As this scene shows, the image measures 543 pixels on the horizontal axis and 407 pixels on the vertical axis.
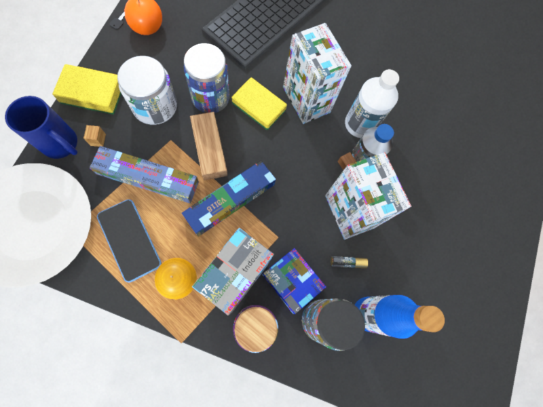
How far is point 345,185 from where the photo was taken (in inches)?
23.28

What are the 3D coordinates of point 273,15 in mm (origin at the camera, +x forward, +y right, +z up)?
(800, 4, 411)

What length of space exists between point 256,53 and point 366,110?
0.273 m

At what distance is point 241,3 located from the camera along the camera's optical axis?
0.799 m

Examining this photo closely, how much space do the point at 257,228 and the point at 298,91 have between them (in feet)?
0.894

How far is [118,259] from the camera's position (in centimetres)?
64.4

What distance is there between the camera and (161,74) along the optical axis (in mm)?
643

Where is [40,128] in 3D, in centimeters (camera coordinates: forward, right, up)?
(59.6, -37.7, 12.2)

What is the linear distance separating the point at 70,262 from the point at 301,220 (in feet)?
1.349

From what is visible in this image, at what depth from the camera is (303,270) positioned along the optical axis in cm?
64.3

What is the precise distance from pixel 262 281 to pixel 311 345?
0.460ft

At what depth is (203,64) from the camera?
632mm

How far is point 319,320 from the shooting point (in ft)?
1.679

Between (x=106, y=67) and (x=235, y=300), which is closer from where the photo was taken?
(x=235, y=300)

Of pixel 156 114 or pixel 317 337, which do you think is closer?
pixel 317 337

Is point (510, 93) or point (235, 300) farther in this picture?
point (510, 93)

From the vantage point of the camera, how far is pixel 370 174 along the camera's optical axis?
1.817ft
